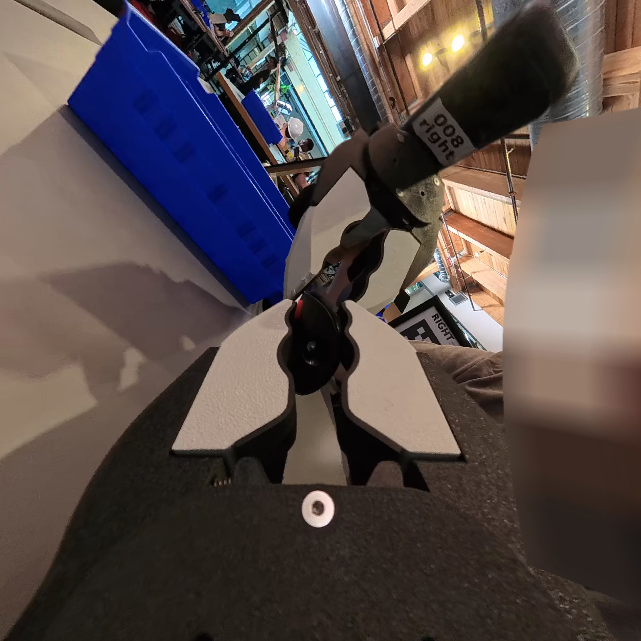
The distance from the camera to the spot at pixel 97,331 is 16 cm.
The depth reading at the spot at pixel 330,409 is 44 cm.
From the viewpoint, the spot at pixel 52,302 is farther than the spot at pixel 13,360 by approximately 3 cm.
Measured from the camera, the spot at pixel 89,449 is 13 cm away.
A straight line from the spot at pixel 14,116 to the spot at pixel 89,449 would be 24 cm long.
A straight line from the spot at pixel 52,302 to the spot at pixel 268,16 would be 694 cm long.
